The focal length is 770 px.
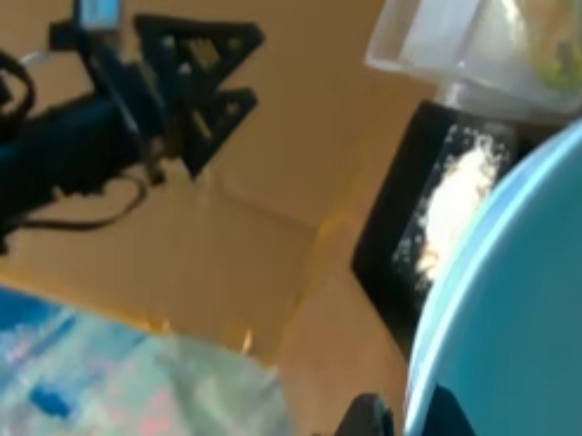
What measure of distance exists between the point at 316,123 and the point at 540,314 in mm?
979

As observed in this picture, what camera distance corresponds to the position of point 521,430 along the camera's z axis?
0.125 metres

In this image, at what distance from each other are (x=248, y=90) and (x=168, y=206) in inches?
21.13

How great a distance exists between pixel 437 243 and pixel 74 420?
70.1cm

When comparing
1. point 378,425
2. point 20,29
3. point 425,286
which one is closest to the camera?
point 378,425

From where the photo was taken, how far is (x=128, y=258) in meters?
1.105

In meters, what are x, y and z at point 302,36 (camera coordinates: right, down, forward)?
(0.019, -0.253, 1.060)

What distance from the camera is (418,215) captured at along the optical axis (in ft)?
2.467

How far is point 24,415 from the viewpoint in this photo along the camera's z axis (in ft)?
3.775

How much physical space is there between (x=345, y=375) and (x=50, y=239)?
49.5cm

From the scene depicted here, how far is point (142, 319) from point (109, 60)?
0.690 metres

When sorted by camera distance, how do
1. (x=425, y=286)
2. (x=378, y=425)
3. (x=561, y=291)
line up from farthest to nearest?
(x=425, y=286) → (x=561, y=291) → (x=378, y=425)

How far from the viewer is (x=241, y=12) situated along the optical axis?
1045 millimetres

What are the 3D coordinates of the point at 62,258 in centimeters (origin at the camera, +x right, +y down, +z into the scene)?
(-30.7, 5.3, 109.7)

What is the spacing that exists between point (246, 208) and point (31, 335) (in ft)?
1.140

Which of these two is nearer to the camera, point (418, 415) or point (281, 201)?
point (418, 415)

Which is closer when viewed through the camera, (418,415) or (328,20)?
(418,415)

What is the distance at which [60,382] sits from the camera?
3.763 ft

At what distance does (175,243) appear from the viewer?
110.8 cm

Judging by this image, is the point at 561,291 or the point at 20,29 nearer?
the point at 561,291

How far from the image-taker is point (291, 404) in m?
0.976

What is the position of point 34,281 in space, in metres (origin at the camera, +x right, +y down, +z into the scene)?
(-0.345, 0.085, 1.102)

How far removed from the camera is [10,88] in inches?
21.34
